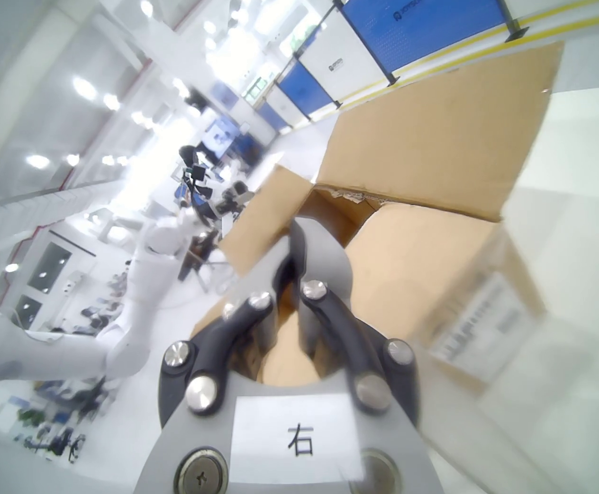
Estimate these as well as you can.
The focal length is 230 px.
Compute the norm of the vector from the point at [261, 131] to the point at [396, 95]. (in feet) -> 21.6ft
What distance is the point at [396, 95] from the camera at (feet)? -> 0.8ft
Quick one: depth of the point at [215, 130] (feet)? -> 18.2ft
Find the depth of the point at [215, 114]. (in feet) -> 18.2ft
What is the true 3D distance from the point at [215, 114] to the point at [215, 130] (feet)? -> 1.4ft
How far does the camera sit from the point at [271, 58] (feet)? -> 15.9ft
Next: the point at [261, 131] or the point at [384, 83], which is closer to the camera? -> the point at [384, 83]
